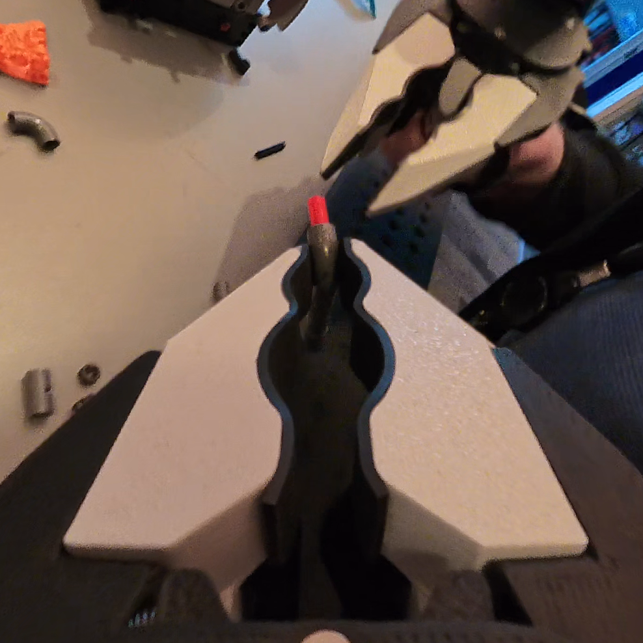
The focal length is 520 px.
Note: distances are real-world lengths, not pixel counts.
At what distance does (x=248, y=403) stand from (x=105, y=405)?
23 mm

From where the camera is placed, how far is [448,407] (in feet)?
0.273

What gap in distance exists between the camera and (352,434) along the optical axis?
26.5 centimetres

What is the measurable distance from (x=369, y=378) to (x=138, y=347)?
0.150 metres

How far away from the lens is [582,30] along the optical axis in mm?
259

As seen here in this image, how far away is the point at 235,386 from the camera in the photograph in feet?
0.287

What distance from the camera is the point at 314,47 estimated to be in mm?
447

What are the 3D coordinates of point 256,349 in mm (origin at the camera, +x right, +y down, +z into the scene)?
(-12, 5, 95)

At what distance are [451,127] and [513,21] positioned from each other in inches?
2.94

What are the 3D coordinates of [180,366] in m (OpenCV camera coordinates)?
(-0.025, 0.008, 0.092)

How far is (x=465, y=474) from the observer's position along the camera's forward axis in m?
0.072

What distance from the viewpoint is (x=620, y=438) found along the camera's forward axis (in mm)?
231

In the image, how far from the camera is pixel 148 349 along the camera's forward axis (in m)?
0.230

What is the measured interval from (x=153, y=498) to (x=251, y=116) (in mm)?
321

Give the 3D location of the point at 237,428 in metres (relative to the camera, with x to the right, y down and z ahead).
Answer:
(-0.013, 0.016, 0.080)

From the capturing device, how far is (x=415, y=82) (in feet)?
0.802
